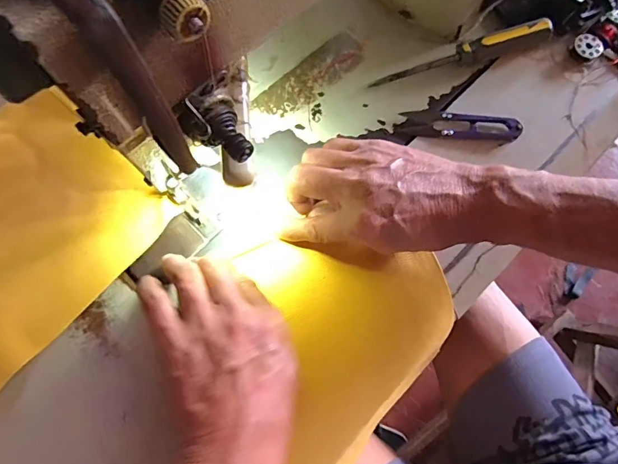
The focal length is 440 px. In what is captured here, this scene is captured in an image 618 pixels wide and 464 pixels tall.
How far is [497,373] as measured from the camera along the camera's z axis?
1.494 feet

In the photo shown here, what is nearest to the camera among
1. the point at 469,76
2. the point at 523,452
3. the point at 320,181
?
the point at 320,181

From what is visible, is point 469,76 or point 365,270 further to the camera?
point 469,76

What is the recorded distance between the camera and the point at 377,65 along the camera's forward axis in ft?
1.256

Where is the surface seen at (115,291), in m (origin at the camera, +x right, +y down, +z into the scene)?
(-0.140, 0.044, 0.335)

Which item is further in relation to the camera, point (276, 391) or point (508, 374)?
point (508, 374)

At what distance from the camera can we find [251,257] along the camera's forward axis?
13.01 inches

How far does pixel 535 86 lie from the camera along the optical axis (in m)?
0.376

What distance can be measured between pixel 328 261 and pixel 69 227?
201mm

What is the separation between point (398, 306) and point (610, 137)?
0.258 metres

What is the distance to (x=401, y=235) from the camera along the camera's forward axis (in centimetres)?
27.5

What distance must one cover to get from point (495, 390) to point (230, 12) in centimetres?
44.5

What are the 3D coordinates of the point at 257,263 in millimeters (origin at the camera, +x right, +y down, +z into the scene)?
(-37, 23, 330)

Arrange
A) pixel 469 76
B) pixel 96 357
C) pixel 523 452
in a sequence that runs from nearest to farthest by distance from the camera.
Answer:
pixel 96 357 → pixel 469 76 → pixel 523 452

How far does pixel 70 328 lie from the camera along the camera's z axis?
327mm

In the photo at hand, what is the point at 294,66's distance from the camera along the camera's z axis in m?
0.392

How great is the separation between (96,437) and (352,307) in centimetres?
19.3

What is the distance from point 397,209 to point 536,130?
0.578 feet

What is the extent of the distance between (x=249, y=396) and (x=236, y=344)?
0.095ft

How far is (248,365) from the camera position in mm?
249

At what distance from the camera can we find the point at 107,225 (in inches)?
13.88

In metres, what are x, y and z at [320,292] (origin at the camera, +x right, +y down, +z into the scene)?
(0.010, 0.045, 0.322)

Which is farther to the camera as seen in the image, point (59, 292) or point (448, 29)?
point (448, 29)
